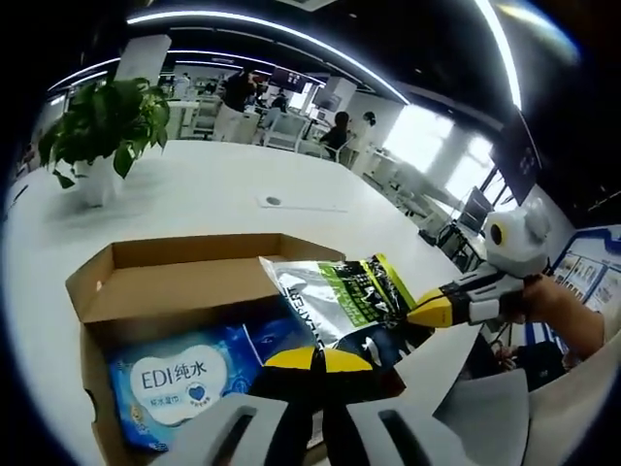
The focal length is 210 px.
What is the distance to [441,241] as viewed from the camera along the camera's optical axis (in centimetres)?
101.7

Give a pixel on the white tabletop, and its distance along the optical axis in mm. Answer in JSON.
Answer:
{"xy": [194, 194], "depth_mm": 417}

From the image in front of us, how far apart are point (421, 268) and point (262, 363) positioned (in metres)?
0.564

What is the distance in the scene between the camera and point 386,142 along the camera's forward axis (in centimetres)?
456.0

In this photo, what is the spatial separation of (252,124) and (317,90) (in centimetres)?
132.1

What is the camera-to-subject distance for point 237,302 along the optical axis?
177mm

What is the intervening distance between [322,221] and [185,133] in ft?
9.932

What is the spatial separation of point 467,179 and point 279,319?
185.46 inches

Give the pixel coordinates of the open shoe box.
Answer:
[184, 282]

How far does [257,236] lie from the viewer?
0.332 meters

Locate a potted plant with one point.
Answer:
[97,126]

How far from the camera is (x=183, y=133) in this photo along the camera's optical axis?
2.129 meters

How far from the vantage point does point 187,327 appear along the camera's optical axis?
158 mm

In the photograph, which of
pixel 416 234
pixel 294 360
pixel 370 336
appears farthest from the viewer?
pixel 416 234

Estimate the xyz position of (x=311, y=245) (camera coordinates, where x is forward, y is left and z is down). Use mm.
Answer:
(301, 12, -12)

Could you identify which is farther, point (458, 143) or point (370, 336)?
point (458, 143)

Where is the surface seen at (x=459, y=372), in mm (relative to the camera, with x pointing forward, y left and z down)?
(316, -307, 262)

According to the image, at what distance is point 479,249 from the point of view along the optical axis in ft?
2.748

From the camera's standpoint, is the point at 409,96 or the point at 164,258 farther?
the point at 409,96

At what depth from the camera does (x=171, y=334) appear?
15.0cm
